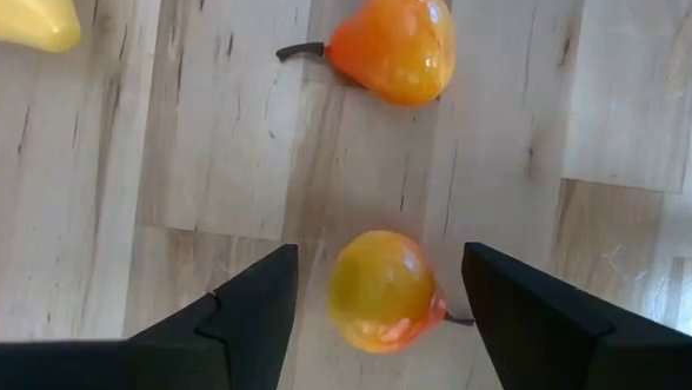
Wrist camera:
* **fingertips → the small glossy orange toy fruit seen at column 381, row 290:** 1.4 cm
